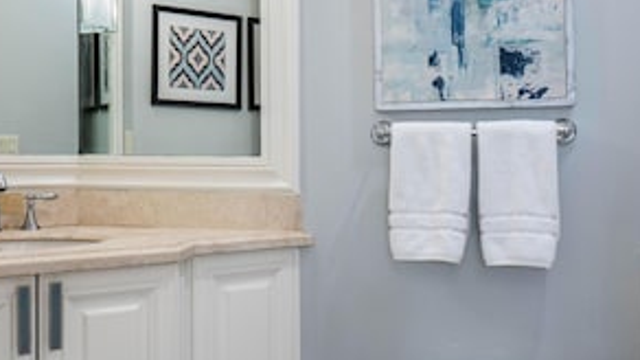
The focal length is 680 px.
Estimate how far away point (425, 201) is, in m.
1.702
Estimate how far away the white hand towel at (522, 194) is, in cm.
164.6
